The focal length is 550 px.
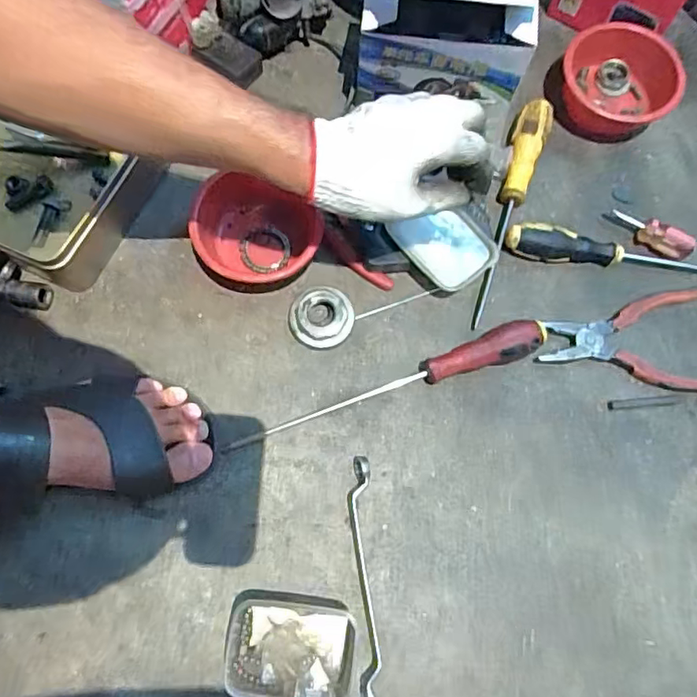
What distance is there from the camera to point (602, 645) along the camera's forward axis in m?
0.459

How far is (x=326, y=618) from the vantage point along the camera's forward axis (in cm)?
42.3

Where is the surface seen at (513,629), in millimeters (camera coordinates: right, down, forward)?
(139, 238, 461)

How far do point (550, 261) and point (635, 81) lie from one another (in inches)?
9.48

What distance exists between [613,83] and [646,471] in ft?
1.380

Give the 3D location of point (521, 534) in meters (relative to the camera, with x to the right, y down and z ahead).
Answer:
(0.153, 0.164, 0.483)

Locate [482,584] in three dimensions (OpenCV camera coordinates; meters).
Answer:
(0.115, 0.204, 0.470)

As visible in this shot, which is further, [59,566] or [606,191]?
[606,191]

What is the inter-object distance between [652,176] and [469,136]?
11.93 inches

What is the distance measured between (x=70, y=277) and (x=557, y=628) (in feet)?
1.790

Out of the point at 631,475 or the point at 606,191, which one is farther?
the point at 606,191

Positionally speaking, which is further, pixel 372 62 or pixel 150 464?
pixel 372 62

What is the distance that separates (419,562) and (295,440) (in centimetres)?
15.1

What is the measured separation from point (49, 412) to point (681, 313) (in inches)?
22.69

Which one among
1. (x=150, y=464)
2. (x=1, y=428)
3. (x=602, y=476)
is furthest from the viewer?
(x=602, y=476)

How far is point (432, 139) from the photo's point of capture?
1.285 feet

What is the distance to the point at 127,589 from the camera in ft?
1.489

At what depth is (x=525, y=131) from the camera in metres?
0.562

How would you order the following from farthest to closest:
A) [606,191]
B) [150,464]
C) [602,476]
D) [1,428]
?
1. [606,191]
2. [602,476]
3. [150,464]
4. [1,428]

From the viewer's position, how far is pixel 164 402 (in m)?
0.468

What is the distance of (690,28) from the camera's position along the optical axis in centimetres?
65.6

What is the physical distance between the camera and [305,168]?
0.375 metres

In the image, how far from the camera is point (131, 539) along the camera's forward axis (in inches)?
18.39
